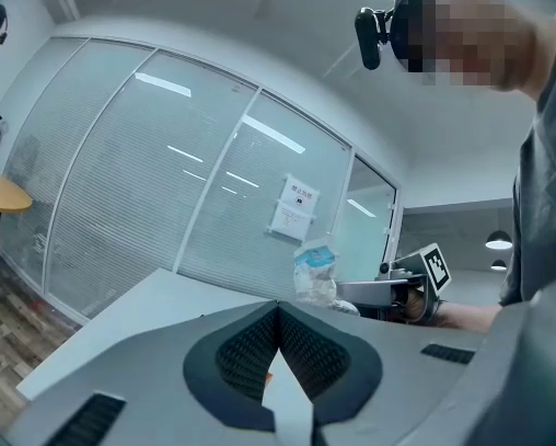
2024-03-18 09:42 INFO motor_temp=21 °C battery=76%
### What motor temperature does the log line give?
The log line gives a motor temperature of 21 °C.

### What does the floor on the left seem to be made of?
The floor seems to be made of wood or wood-look planks.

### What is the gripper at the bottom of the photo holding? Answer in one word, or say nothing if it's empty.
Nothing

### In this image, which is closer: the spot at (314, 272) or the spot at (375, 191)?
The spot at (314, 272).

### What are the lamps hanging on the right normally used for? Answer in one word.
Lighting

